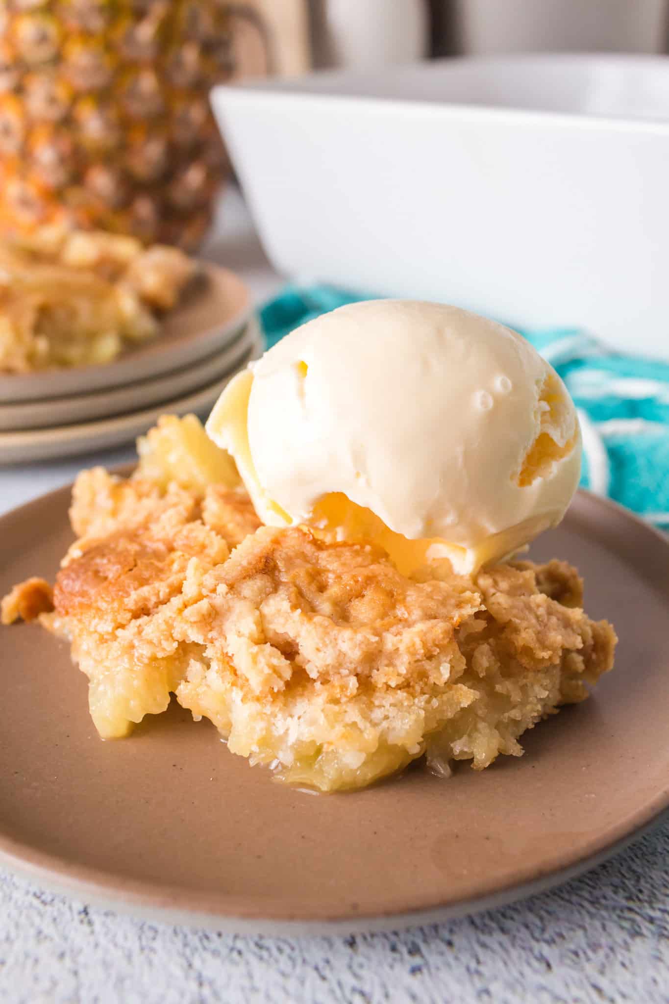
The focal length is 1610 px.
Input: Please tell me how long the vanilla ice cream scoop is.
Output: Around 0.060m long.
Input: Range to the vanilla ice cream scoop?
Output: About 0.257m.
